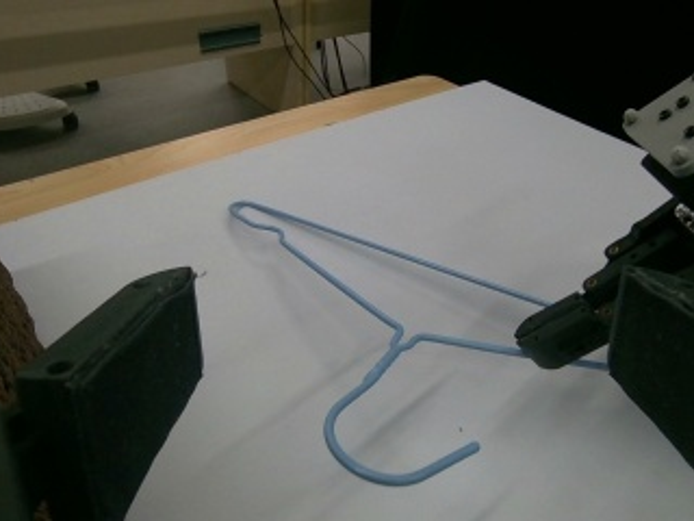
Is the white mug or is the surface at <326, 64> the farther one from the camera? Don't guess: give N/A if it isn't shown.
N/A
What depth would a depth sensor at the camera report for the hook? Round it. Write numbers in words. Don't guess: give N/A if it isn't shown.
Twenty-four centimetres
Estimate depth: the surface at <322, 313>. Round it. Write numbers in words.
Thirty-two centimetres
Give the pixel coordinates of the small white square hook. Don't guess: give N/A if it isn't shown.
N/A
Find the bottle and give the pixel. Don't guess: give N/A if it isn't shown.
N/A
